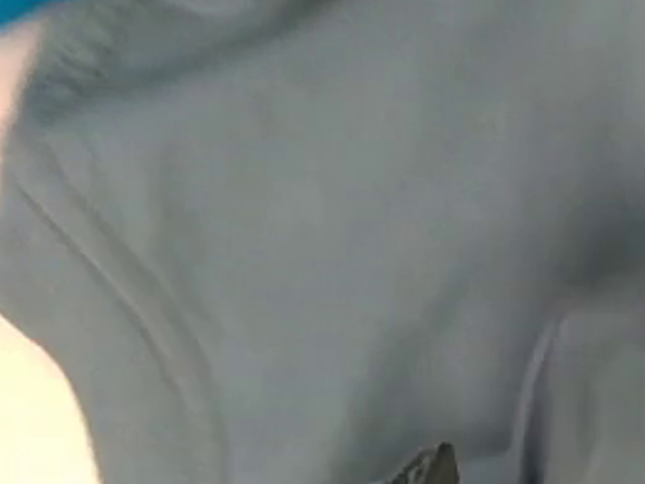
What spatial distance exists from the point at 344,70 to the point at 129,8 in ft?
0.135

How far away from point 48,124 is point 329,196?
0.055 m

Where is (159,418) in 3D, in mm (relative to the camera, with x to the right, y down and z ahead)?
(-30, 35, 223)

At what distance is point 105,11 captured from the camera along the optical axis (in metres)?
0.221

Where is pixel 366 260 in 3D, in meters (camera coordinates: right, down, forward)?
(0.009, 0.004, 0.210)

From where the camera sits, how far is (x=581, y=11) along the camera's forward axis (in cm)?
19.8

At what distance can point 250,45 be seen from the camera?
8.49 inches

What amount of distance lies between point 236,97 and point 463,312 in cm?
5.9

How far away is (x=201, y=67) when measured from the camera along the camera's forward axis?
0.715ft

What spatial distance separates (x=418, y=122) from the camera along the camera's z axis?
0.207 meters

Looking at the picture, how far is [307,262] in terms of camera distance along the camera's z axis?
0.701ft

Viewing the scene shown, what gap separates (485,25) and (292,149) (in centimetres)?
4.3

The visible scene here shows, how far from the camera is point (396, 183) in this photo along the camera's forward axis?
0.208 m

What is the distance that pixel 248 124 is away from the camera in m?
0.216

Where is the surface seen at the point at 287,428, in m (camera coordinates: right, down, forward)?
(-0.006, 0.036, 0.216)

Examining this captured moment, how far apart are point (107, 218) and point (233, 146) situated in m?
0.028

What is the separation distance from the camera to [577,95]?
19.9cm
